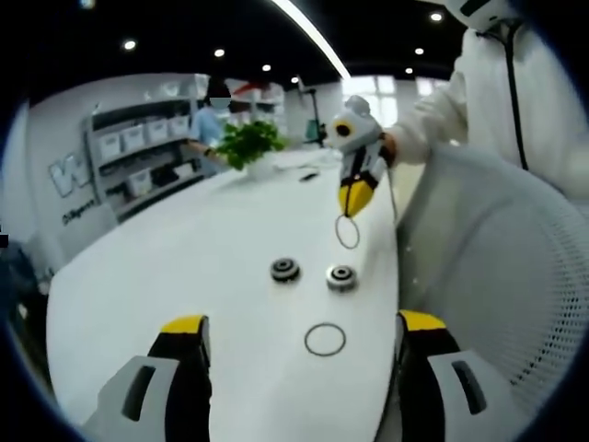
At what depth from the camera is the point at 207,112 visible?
1384mm

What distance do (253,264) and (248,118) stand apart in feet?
12.30

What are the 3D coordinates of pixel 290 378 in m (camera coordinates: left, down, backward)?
(0.008, 0.148, -0.148)

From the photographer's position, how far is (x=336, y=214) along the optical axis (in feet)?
1.51

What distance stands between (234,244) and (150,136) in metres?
2.16

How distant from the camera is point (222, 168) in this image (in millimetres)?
1542

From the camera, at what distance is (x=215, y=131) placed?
1.45 metres

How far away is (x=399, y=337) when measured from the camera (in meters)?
0.09

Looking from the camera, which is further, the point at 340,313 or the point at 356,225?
the point at 356,225

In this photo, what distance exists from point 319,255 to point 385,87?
16.955 feet

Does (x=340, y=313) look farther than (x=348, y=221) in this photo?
No

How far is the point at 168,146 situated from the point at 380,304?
9.867ft

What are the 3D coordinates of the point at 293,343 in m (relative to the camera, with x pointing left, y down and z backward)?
(0.006, 0.128, -0.185)

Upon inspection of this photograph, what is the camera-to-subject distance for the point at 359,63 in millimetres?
3225

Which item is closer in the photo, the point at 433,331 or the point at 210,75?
the point at 433,331

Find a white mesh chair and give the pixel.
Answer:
(487,259)

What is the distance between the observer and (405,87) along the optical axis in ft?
11.07

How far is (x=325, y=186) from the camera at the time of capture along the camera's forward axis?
676 mm
